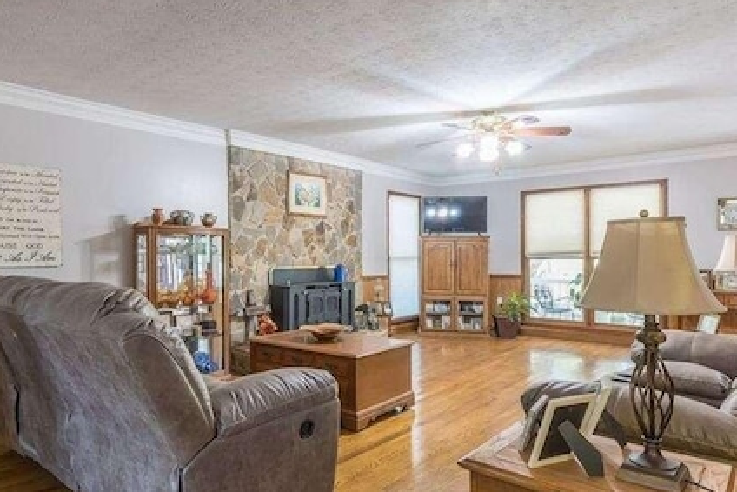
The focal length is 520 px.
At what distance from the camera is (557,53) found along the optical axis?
3.36 meters

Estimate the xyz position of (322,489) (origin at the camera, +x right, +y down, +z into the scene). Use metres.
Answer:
(-0.21, 1.06, 2.25)

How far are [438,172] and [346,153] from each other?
81.5 inches

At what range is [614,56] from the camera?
3.46m

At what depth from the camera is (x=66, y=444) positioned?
2.29 meters

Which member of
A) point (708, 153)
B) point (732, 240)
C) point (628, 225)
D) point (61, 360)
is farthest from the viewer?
point (708, 153)

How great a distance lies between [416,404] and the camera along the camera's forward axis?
4140 mm

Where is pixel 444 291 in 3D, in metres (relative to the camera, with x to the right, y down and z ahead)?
(1.07, 0.66, 7.65)

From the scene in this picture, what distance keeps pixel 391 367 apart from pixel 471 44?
2242 millimetres

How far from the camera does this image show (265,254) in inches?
223

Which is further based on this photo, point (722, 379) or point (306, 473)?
point (722, 379)

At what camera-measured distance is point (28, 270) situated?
12.4 feet

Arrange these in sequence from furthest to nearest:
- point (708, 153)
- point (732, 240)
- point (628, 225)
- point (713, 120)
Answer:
1. point (708, 153)
2. point (713, 120)
3. point (732, 240)
4. point (628, 225)

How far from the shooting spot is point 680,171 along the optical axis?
674 centimetres

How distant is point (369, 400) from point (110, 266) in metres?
2.50

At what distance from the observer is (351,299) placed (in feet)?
21.0

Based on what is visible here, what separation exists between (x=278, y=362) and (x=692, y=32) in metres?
3.41

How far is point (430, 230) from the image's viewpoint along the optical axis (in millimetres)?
7973

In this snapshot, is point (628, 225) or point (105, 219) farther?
point (105, 219)

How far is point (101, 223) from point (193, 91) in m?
1.40

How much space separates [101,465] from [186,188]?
3.25 meters

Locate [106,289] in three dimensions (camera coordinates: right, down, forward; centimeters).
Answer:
(-92, 15, 175)

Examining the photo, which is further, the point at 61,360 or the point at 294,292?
the point at 294,292
